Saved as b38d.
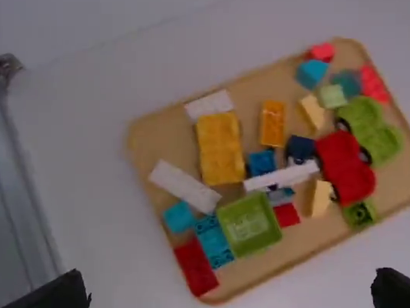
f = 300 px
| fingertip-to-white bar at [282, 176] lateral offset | right 6.5 centimeters |
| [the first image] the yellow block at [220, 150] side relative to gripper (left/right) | left |
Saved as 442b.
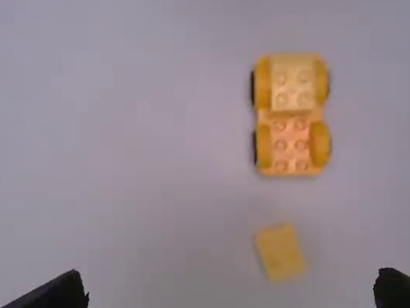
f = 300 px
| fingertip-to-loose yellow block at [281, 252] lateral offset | right 4.1 centimeters |
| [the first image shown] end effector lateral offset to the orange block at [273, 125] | right 5.9 centimeters |
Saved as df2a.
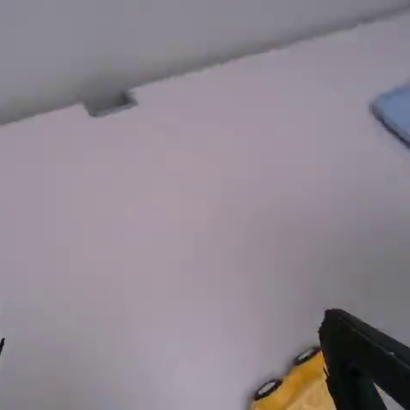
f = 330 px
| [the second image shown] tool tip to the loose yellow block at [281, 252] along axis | 12.1 centimeters |
